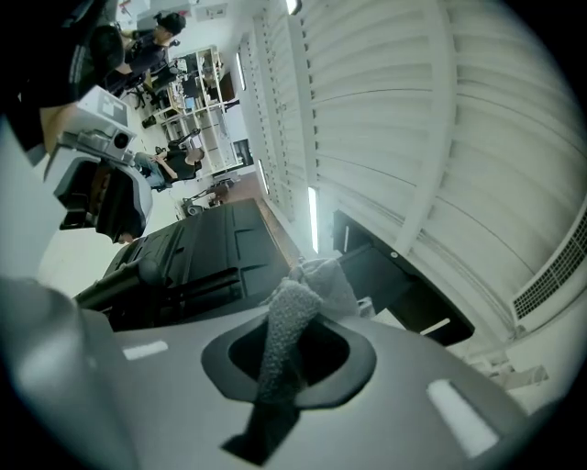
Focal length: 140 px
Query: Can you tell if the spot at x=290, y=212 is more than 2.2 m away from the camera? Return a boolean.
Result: True
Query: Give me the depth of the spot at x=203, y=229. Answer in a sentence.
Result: It's about 0.43 m away.
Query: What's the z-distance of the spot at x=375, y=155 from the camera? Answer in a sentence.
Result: The spot at x=375, y=155 sits about 1.11 m away.
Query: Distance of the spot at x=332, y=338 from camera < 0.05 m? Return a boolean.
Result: False
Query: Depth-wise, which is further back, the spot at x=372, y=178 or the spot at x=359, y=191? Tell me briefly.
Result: The spot at x=359, y=191, by depth.
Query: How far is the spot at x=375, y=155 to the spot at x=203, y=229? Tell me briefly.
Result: 1.48 m
